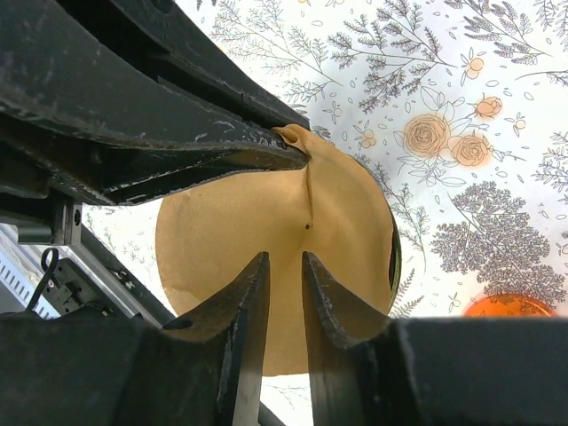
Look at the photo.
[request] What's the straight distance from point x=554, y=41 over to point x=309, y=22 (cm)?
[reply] 21.0 cm
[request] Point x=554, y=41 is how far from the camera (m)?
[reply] 0.282 m
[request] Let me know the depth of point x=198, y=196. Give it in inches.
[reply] 6.2 in
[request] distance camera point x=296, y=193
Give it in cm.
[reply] 16.7 cm
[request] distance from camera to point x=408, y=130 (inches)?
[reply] 12.7 in
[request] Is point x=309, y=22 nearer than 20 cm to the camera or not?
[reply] No
